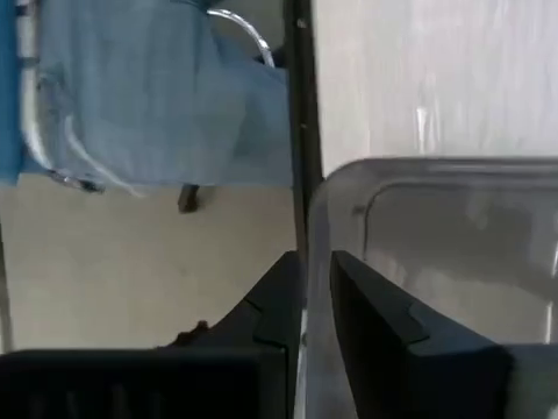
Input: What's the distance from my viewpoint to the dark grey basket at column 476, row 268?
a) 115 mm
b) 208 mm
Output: b) 208 mm
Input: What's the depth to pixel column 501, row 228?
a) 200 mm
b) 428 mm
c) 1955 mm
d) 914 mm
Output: a) 200 mm
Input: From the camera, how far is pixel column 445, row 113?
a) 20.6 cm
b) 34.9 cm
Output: a) 20.6 cm
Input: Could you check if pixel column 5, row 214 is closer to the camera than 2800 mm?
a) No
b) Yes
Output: b) Yes
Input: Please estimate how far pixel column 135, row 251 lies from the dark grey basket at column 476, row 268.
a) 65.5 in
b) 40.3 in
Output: b) 40.3 in
